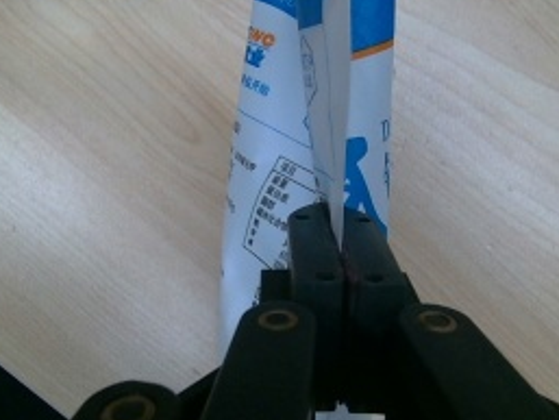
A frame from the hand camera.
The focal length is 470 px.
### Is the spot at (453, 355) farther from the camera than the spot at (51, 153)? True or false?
false

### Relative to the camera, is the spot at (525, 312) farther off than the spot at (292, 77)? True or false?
true

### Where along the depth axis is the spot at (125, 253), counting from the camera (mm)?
Somewhere near 211 mm.

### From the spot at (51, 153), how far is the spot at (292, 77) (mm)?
That's roughly 134 mm.

